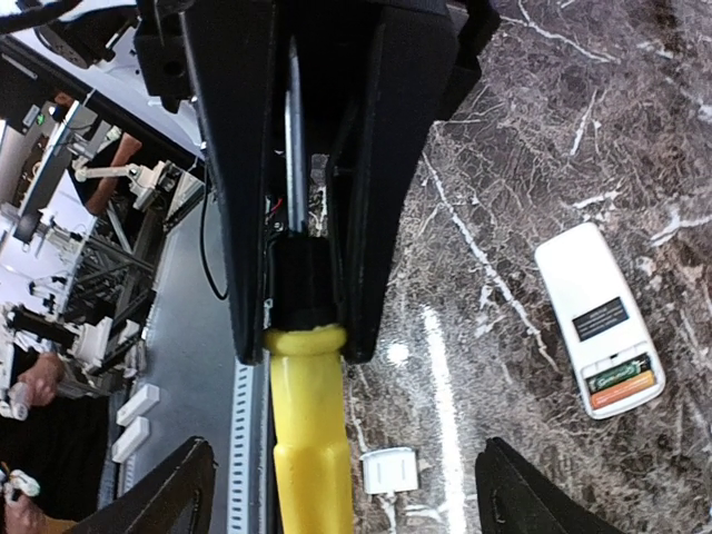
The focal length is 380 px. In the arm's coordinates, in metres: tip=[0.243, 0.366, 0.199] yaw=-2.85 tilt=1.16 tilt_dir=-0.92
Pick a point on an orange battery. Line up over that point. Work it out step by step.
Orange battery: at (643, 381)
Where the gripper would land: (346, 461)
Gap right in the image: about 0.090 m
Gap up in the image: about 0.032 m
Image right, in the arm's axes = (cos(yaw), sin(yaw)) = (cos(-2.85), sin(-2.85)) = (-0.958, -0.287)
Image up, in the arm's axes = (-sin(yaw), cos(yaw)) = (0.287, -0.958)
Move = gap right * image right + gap up * image up = 0.090 * (-0.958, -0.287) + 0.032 * (0.287, -0.958) = (-0.077, -0.056) m
Goal = tip + move = (0.243, 0.366) + (-0.077, -0.056) = (0.166, 0.310) m
Length of the move = sqrt((-0.077)^2 + (-0.056)^2) = 0.095 m
Lined up before moving (within 0.02 m)? 0.095 >= 0.02, so no
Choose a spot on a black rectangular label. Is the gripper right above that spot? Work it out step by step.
Black rectangular label: at (609, 314)
Where the gripper would land: (346, 461)
Gap right in the image: about 0.080 m
Gap up in the image: about 0.079 m
Image right, in the arm's axes = (cos(yaw), sin(yaw)) = (cos(-2.85), sin(-2.85)) = (-0.958, -0.287)
Image up, in the arm's axes = (-sin(yaw), cos(yaw)) = (0.287, -0.958)
Move = gap right * image right + gap up * image up = 0.080 * (-0.958, -0.287) + 0.079 * (0.287, -0.958) = (-0.054, -0.099) m
Goal = tip + move = (0.243, 0.366) + (-0.054, -0.099) = (0.189, 0.267) m
Length of the move = sqrt((-0.054)^2 + (-0.099)^2) = 0.113 m
Lined up (within 0.02 m)? 0.113 >= 0.02, so no
